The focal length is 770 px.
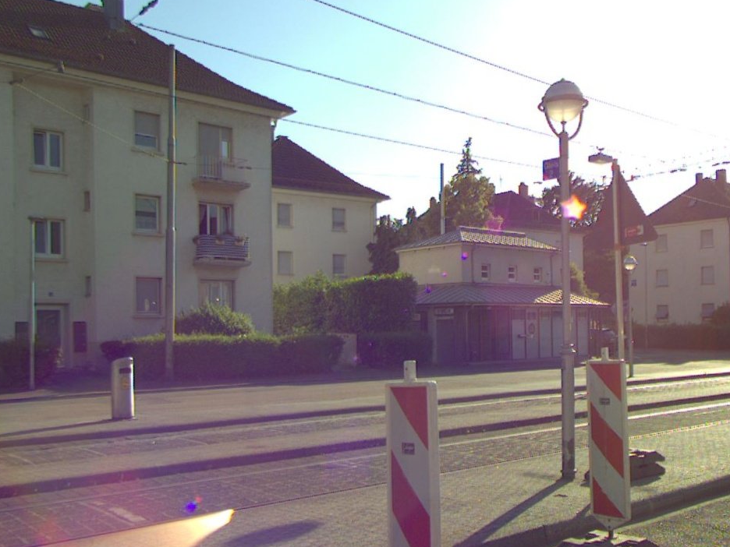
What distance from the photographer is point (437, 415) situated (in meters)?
13.0

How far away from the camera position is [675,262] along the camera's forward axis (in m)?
64.2

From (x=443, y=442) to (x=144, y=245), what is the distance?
19.9 m

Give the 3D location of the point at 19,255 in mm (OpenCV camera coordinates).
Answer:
(-11382, -569, 25885)

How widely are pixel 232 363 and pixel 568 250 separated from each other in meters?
18.7

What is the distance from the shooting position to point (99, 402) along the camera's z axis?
1740 cm

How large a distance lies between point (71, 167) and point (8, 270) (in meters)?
4.21

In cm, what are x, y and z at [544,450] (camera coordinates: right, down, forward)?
(227, 215, 960)

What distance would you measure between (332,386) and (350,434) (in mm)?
10620

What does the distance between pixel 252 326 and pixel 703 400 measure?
743 inches

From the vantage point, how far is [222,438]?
37.6 ft

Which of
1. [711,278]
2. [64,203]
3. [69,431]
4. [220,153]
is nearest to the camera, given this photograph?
[69,431]

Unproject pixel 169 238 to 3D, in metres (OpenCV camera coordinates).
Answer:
(-5.96, -0.99, 23.91)

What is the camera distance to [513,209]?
7518 centimetres

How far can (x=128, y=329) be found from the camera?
90.1 feet

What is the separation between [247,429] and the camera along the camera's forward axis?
40.8 feet

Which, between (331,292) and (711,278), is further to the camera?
(711,278)

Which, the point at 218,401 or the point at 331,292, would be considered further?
the point at 331,292

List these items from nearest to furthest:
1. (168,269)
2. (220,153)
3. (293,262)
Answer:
(168,269), (220,153), (293,262)

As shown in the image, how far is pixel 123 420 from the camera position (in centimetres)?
1319

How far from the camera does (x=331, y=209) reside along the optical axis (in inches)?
1993

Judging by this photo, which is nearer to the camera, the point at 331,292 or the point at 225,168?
the point at 225,168

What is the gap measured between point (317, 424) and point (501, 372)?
13.9 m
